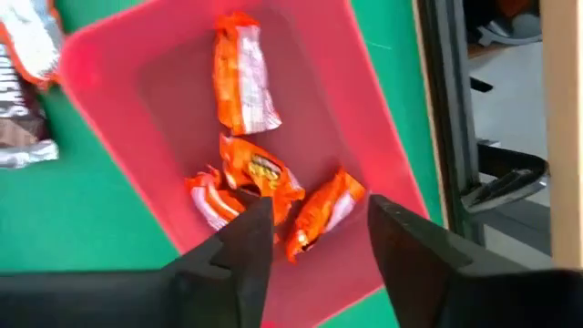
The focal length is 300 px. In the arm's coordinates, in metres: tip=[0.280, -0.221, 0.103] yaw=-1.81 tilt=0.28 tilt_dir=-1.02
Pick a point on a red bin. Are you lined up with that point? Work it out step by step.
Red bin: at (364, 109)
Spot straight below the gripper: (283, 174)
Offset right in the picture ≈ 0.044 m
Offset up in the picture ≈ 0.040 m
Picture right, in the arm's axes = (cos(yaw), sin(yaw)) = (cos(-1.81), sin(-1.81)) = (-0.237, -0.972)
Picture up, in the arm's axes = (-sin(yaw), cos(yaw)) = (0.972, -0.237)
Move = offset right × picture right + offset up × picture up = 0.044 × (-0.237, -0.972) + 0.040 × (0.972, -0.237) = (0.028, -0.052) m
Target = tip + move = (0.280, -0.221) + (0.028, -0.052) = (0.308, -0.273) m
Length of the move = √(0.028² + (-0.052)²) = 0.059 m
Lined up (within 0.02 m)? 0.059 ≥ 0.02, so no
